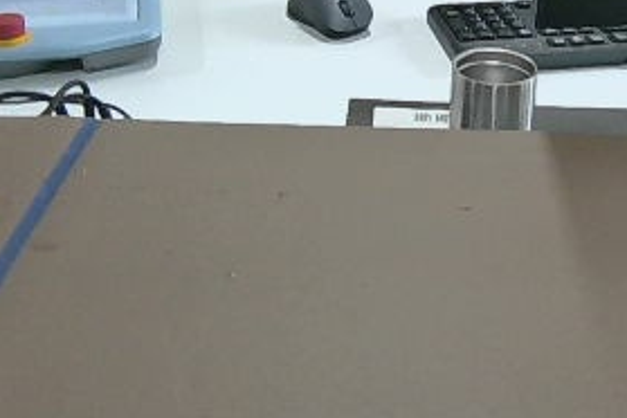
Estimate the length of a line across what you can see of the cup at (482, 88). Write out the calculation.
Real size ≈ 5.3 cm
Opposite edges: (452, 88), (533, 88)
Size in the image = 533 - 452 = 81 px
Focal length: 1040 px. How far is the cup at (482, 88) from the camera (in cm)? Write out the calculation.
Distance = focal length · real size / size in the image = 1040 · 5.3 / 81 = 68.0 cm
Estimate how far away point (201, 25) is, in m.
1.019
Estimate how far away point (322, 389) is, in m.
0.432
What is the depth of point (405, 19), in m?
1.056
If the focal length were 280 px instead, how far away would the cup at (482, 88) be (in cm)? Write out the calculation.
Distance = focal length · real size / size in the image = 280 · 5.3 / 81 = 18.3 cm
